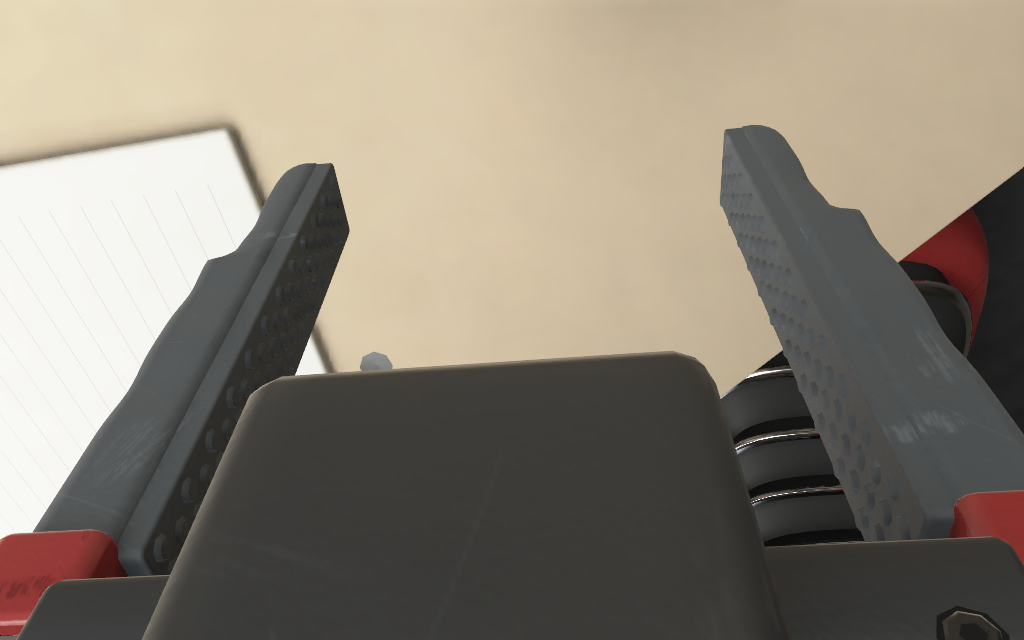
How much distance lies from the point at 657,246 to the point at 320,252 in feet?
0.847

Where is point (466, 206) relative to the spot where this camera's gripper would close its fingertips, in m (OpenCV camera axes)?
(-0.025, -0.025, 0.207)

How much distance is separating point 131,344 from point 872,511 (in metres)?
0.408

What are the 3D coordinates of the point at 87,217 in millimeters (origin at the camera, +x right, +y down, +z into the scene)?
(-203, -49, 372)

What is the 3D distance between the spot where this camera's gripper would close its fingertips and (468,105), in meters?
0.191

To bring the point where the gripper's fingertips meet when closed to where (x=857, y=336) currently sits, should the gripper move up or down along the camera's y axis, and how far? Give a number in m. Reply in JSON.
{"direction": "down", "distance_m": 0.032}

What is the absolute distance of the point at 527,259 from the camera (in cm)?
39.0

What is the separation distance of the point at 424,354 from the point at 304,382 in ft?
1.238

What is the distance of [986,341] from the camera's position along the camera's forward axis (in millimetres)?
1333

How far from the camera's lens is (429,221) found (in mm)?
378

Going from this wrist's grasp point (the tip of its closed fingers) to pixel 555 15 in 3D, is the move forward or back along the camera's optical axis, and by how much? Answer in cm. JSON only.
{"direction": "forward", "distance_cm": 15.5}

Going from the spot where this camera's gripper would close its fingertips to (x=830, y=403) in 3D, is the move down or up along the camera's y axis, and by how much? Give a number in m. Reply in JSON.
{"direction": "down", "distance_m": 0.040}

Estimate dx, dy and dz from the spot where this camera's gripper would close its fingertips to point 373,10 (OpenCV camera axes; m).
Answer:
(-0.061, -0.098, 0.155)

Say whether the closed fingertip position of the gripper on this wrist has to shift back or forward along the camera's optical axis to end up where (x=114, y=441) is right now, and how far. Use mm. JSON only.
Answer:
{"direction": "back", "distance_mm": 69}

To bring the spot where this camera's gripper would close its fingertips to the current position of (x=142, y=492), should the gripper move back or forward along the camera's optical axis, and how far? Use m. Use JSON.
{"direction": "back", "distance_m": 0.076}

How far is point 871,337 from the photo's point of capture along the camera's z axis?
3.90 inches

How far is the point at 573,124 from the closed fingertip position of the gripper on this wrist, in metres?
0.193

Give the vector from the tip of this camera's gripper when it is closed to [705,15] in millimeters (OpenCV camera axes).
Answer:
(76, -95, 154)

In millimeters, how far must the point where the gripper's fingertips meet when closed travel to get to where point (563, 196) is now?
206

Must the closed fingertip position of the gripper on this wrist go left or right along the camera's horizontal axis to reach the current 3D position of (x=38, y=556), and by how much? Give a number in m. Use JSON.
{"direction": "left", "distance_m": 0.052}
